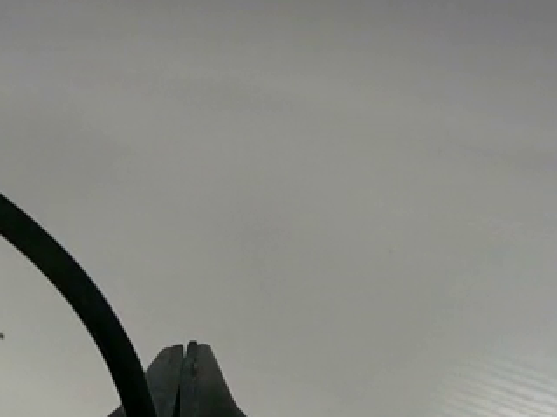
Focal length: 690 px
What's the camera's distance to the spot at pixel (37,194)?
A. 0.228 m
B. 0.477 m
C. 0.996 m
B. 0.477 m

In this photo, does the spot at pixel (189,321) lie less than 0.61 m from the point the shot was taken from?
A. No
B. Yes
B. Yes

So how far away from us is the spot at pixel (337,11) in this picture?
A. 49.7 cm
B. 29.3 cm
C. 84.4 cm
A. 49.7 cm

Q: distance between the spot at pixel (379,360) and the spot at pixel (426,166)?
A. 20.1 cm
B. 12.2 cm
B. 12.2 cm

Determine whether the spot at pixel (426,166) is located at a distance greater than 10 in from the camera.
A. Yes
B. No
A. Yes

